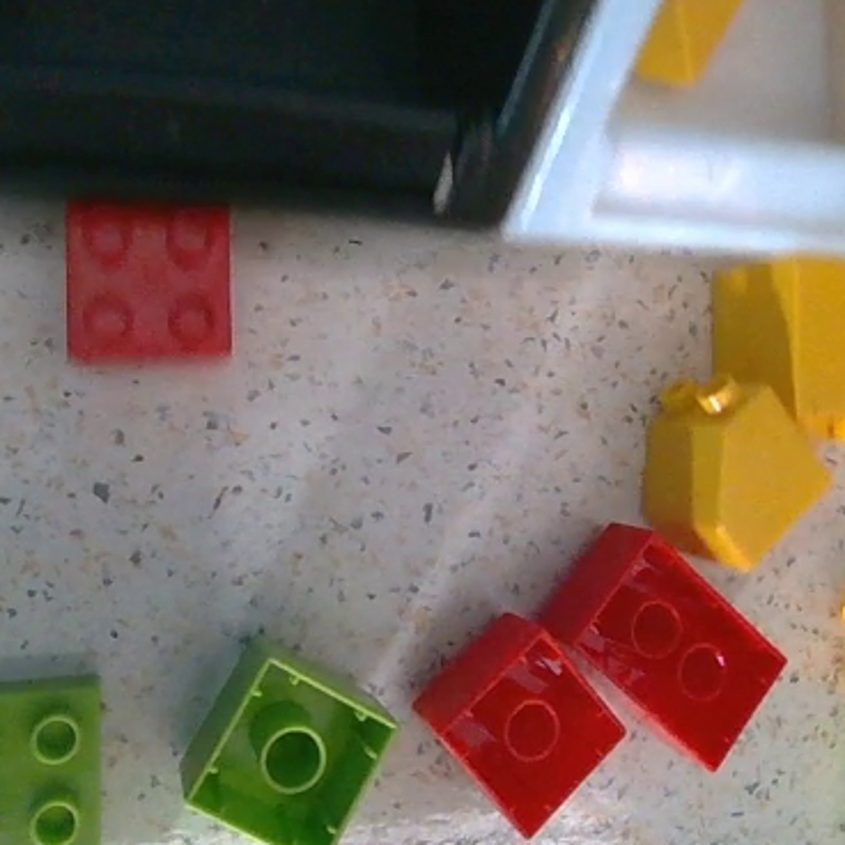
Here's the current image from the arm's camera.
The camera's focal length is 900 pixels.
Using clock directions with 12 straight ahead, is the red two-by-two brick at pixel (x=148, y=265) nearer 9 o'clock or 3 o'clock for someone in front of the camera facing it?
=> 3 o'clock
Suppose two copies of the red two-by-two brick at pixel (x=148, y=265) slid sideways at the same speed in opposite directions. Which way, right or left, is the one that exits the photo first going?
=> left
If the red lego at pixel (x=515, y=710) and the green brick at pixel (x=290, y=745) traded places in a tray, with the green brick at pixel (x=290, y=745) moving to where the red lego at pixel (x=515, y=710) is, which way in the image would the green brick at pixel (x=290, y=745) move, right or left?
=> right
